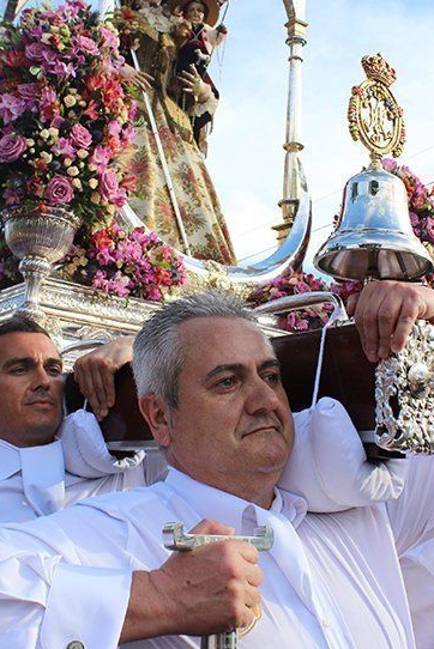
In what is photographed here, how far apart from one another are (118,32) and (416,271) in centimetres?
482

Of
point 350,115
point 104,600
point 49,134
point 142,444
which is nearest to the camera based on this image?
point 104,600

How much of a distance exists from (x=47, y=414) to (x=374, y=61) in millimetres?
1815

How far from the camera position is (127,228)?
648 centimetres

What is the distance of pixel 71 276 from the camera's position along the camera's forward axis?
5581mm

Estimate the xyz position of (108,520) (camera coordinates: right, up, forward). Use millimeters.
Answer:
(-231, -418, 1739)

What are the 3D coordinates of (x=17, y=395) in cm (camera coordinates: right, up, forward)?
(-64, -23, 262)

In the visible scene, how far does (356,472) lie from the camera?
1686mm

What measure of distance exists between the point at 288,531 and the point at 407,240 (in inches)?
31.6

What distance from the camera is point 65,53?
17.1ft

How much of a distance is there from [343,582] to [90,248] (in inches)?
165

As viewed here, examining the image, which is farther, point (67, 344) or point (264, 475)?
point (67, 344)

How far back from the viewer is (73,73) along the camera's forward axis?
5193mm

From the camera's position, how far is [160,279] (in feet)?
19.2

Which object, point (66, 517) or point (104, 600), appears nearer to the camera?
point (104, 600)

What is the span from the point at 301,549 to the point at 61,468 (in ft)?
3.38

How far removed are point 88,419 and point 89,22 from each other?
12.9ft

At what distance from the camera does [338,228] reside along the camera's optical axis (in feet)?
6.96

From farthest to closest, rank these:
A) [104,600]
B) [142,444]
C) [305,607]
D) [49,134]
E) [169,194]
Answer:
[169,194], [49,134], [142,444], [305,607], [104,600]

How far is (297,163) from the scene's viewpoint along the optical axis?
8979 millimetres

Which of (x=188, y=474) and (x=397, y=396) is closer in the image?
(x=397, y=396)

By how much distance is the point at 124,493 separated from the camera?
6.14ft

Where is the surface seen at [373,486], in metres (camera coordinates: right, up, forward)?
(0.33, -0.34, 1.70)
